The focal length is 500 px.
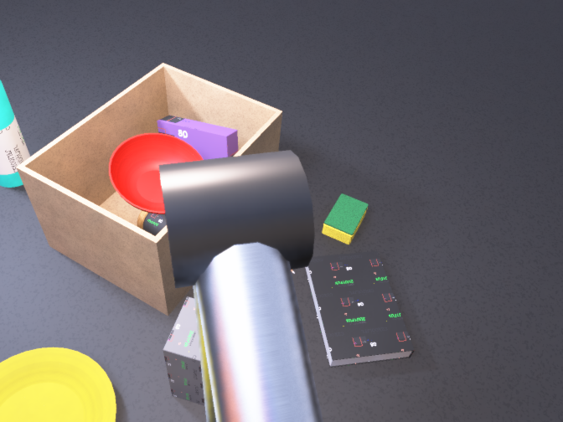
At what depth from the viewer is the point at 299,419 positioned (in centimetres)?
27.9

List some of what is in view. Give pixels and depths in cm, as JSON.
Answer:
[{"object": "bowl", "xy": [143, 168], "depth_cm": 95.6}, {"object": "sponge", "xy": [344, 218], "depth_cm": 106.9}, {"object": "book", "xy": [357, 310], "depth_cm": 93.0}]

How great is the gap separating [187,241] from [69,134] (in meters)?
0.715

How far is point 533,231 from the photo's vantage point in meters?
1.144

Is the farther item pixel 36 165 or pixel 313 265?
pixel 313 265

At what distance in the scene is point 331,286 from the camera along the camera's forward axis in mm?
960

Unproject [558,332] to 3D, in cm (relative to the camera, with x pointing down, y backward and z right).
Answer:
(23.3, -97.2, 52.9)

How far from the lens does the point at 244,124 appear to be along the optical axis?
3.500 ft

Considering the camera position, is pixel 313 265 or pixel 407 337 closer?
pixel 407 337

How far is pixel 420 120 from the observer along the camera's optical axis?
4.558ft

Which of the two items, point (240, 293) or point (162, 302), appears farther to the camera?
point (162, 302)

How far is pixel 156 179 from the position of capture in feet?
3.131

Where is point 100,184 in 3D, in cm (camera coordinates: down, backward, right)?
(-5.6, -104.9, -38.6)

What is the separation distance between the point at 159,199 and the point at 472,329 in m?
0.641

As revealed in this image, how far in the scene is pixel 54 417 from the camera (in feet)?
2.555

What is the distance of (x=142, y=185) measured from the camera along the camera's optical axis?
938 mm

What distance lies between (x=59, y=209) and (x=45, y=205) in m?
0.040

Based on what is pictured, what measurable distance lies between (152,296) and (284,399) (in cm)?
66.6
